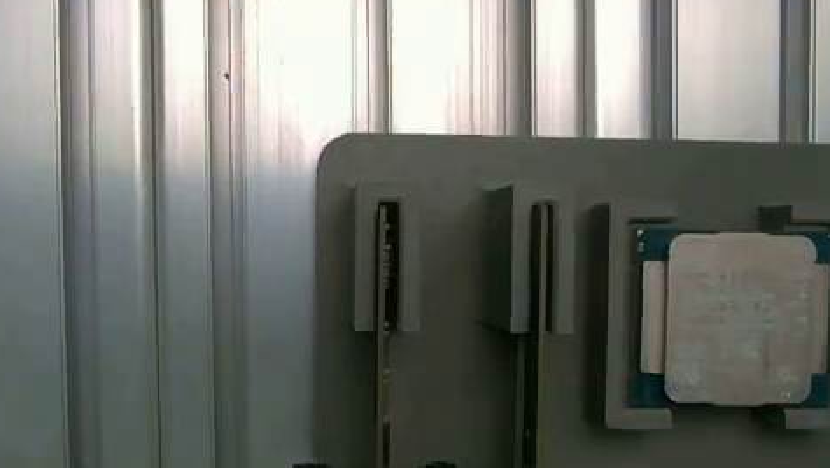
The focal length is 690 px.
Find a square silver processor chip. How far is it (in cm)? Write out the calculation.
Pixel: (745, 288)
Edge pixels: (745, 234), (745, 405)
Span in pixels = 405 − 234 = 171 px
Real span ≈ 4.3 cm
Distance = focal length × real span / span in pixels = 690 × 4.3 / 171 = 17.4 cm
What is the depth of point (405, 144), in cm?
18.2
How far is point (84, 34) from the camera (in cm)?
18.7
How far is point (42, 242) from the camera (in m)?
0.184
